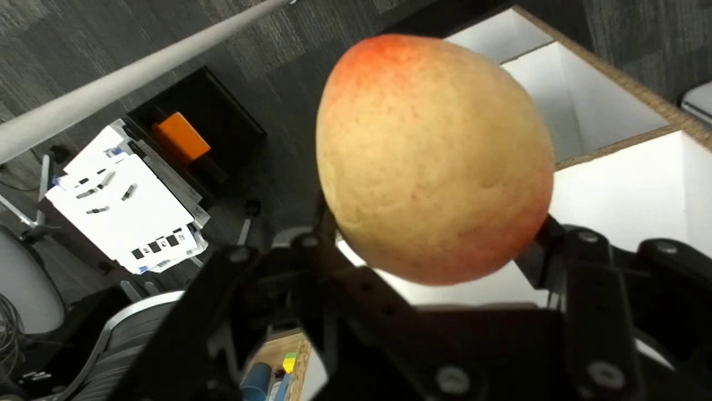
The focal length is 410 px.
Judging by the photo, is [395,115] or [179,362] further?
[395,115]

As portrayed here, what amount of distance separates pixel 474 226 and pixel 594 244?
3.5 cm

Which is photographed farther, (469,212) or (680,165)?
(680,165)

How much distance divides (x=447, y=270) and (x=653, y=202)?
269 millimetres

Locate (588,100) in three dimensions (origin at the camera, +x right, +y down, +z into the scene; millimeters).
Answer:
(246, -109, 436)

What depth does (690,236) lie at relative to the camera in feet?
1.035

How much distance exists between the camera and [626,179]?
0.306 m

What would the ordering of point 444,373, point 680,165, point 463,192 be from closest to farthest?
point 444,373, point 463,192, point 680,165

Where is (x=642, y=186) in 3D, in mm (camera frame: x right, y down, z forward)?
(213, -12, 306)

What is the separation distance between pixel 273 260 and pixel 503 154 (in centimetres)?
7.5

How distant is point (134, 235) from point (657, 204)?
3.254 feet

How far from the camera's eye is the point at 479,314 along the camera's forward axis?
3.72 inches

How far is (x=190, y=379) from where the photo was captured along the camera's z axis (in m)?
0.077

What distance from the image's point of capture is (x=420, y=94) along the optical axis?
0.123 meters

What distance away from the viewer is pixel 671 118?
0.960ft

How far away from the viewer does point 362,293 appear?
3.62 inches

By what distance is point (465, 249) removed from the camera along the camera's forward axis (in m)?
0.125

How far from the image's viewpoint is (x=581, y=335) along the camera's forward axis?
0.261 feet

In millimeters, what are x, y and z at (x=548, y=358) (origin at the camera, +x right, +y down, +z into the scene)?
(38, 31, 82)

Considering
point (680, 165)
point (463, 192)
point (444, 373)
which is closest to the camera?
point (444, 373)

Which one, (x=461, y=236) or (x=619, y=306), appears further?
(x=461, y=236)

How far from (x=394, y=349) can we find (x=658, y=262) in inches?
3.31

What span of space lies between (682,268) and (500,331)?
0.193 ft
